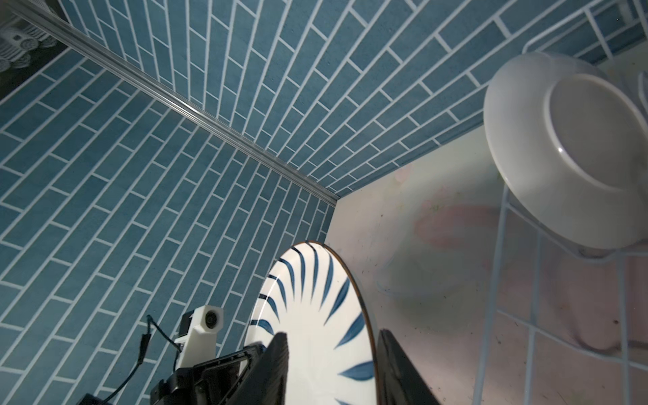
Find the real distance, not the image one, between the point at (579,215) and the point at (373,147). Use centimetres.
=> About 46.3 cm, straight-line.
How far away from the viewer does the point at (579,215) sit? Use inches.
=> Close to 7.1 in.
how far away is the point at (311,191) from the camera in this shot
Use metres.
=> Roughly 0.853 m from the viewpoint.
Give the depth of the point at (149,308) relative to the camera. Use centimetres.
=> Depth: 56.1 cm.
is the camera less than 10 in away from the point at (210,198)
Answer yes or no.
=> no
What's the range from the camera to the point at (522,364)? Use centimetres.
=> It's roughly 23.7 cm from the lens.
